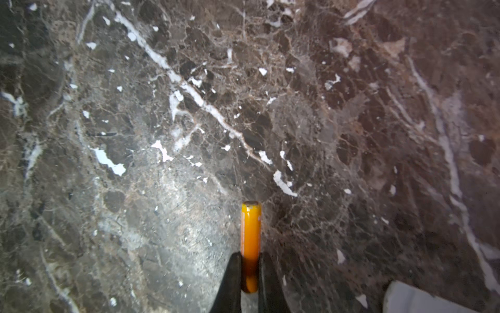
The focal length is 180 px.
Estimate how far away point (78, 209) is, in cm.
13.7
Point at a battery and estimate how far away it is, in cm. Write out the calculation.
Pixel: (250, 206)
Opposite edges: (248, 292), (251, 201)
Size in pixels = √((251 - 248)² + (292 - 201)²) = 91 px
True size ≈ 4.4 cm
Distance from the camera = focal length · true size / size in pixels = 180 · 4.4 / 91 = 8.7 cm
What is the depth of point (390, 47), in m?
0.125
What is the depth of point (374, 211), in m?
0.118
